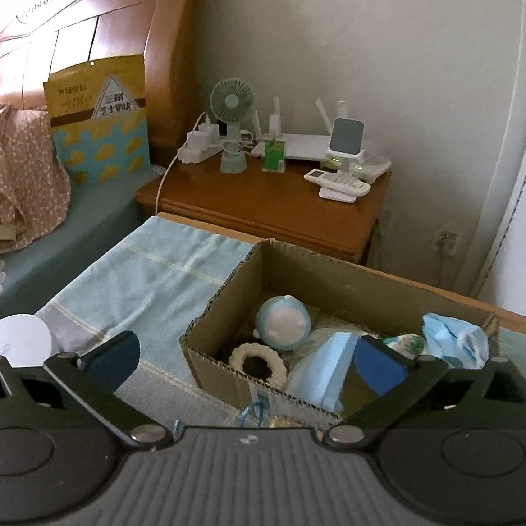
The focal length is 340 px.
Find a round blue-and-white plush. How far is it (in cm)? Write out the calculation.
Pixel: (283, 322)
Endpoints: (260, 307), (307, 338)
Apparent size = sqrt((307 - 260)**2 + (338 - 307)**2) = 56 px
Physical size ~ 4.6 cm
Distance = focal length * physical size / apparent size = 340 * 4.6 / 56 = 27.9 cm
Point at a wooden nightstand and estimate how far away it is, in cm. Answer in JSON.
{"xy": [260, 207], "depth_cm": 61.7}
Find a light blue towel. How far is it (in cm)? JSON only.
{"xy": [152, 274], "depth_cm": 38.9}
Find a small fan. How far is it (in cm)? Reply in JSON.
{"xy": [233, 103], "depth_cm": 66.5}
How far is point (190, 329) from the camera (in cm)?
23.2
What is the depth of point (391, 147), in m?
0.77
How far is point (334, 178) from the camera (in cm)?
64.3
